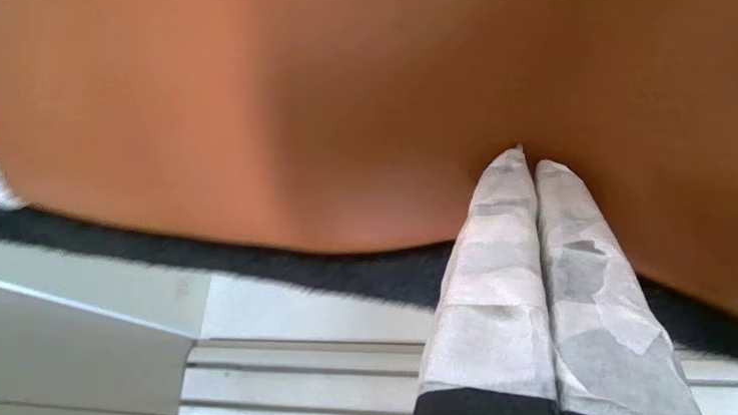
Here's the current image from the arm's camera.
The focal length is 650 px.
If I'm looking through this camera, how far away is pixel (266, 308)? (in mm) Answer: 753 mm.
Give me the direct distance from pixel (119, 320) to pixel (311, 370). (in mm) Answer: 197 mm.
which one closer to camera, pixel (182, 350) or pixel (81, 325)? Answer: Pixel (81, 325).
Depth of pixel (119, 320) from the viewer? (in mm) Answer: 633 mm.
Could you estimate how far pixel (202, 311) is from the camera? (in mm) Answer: 727 mm.
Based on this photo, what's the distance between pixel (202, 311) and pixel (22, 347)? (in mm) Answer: 208 mm.
